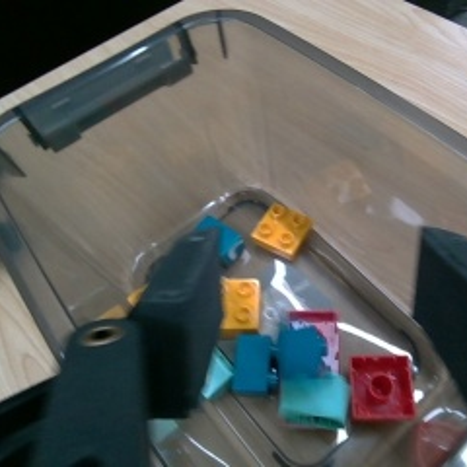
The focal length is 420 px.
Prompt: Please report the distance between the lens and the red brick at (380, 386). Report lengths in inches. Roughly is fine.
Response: 9

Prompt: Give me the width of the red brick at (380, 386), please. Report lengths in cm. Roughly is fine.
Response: 3

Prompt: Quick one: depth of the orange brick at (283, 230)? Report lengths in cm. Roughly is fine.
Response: 29

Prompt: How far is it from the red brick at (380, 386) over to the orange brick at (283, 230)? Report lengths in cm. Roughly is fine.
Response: 11

